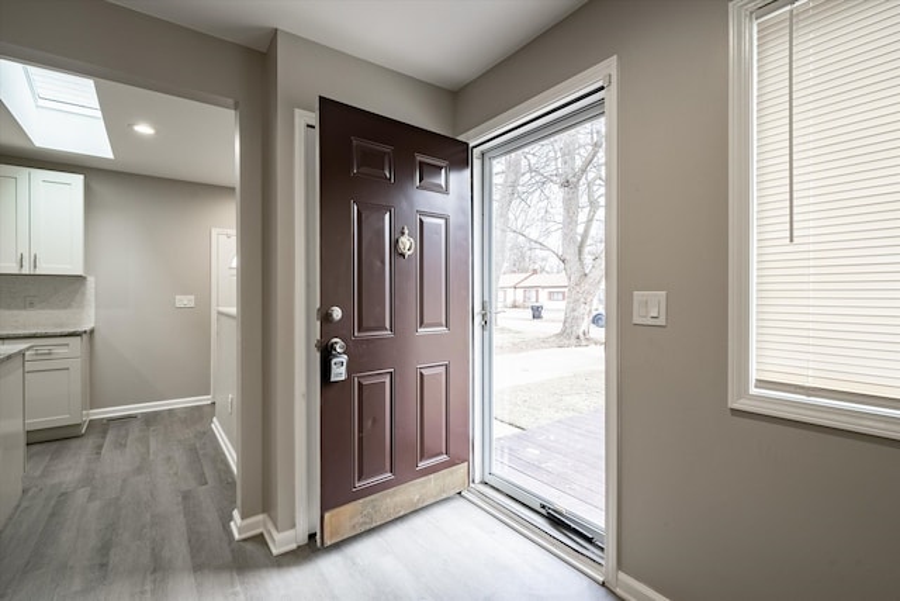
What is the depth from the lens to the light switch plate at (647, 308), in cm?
155.1
